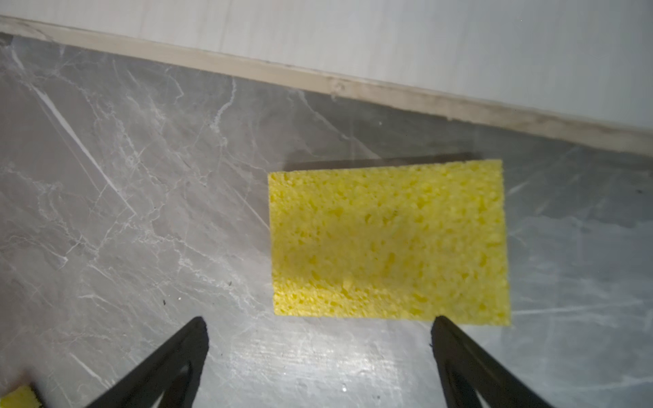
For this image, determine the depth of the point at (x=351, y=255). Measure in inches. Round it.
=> 5 in.
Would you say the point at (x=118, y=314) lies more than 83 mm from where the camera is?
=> Yep.
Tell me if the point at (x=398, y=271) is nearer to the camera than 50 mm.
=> Nope.
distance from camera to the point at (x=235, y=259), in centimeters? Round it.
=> 15 cm.
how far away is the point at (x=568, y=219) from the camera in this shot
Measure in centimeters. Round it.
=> 12 cm.
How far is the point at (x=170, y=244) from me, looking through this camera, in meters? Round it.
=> 0.16 m.
